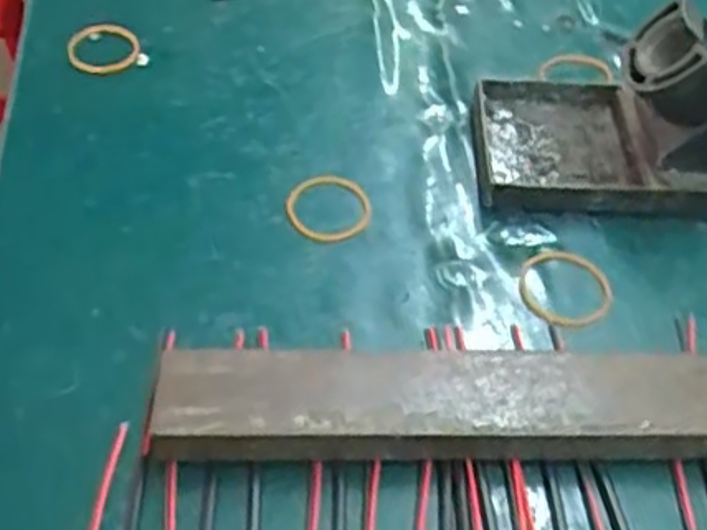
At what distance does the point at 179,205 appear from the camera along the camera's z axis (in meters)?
0.394

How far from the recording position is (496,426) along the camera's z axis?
313mm

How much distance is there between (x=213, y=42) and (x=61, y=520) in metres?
0.237

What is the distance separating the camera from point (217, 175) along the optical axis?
0.406m

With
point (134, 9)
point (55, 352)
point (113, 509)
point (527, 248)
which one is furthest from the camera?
point (134, 9)

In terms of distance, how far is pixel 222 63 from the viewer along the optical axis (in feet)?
1.463

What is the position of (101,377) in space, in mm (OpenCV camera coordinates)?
(-87, 39, 340)

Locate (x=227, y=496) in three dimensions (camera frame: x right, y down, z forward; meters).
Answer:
(-0.040, 0.074, 0.316)

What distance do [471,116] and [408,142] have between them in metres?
0.033

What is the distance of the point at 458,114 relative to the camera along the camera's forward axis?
0.435 meters

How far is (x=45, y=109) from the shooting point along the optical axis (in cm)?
43.7

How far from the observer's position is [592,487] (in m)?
0.318

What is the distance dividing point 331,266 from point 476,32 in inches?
6.56

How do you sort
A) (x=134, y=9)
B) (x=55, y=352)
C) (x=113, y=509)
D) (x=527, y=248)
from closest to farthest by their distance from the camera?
(x=113, y=509), (x=55, y=352), (x=527, y=248), (x=134, y=9)

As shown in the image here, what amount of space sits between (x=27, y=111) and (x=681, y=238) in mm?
289

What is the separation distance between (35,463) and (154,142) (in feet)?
0.502

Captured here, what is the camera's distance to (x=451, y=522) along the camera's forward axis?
0.309 m

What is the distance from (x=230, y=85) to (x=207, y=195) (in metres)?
0.067

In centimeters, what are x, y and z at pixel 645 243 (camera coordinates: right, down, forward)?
(11.8, -0.9, 39.1)

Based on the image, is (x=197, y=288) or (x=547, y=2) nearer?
(x=197, y=288)

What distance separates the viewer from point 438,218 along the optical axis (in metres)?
0.393

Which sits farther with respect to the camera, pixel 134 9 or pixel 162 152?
pixel 134 9

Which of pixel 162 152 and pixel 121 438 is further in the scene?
pixel 162 152
